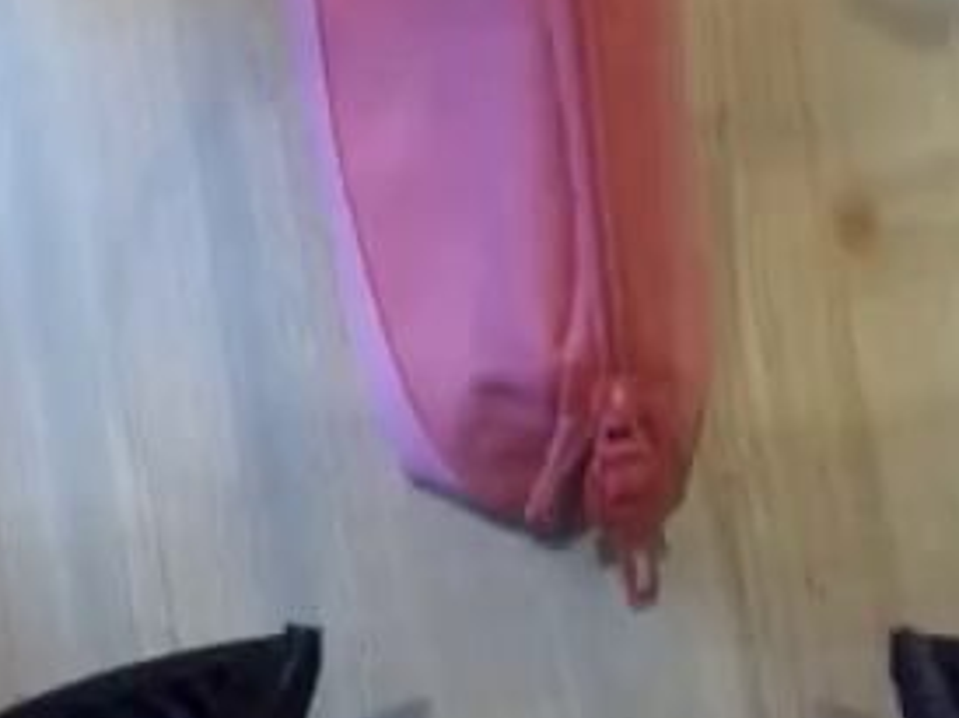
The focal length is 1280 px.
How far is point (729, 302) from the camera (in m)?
0.330
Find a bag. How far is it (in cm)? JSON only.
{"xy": [491, 211], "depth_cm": 25.3}
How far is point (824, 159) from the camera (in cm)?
33.4
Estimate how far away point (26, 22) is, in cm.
33.3
